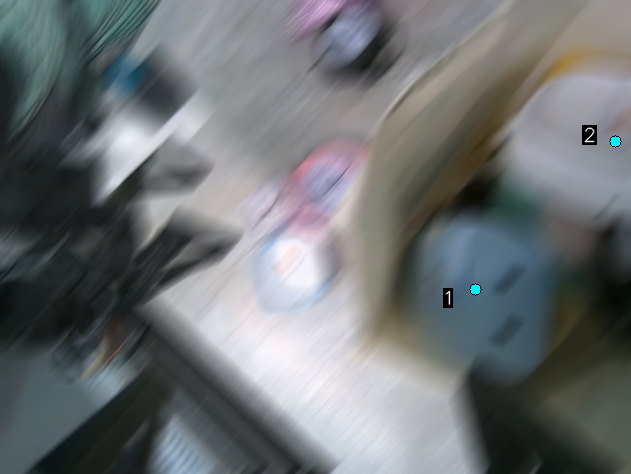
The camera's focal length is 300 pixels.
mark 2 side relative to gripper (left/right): Right.
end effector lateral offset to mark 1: Right: 10 centimeters.
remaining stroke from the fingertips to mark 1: 8 centimeters.
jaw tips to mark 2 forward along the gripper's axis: 14 centimeters.
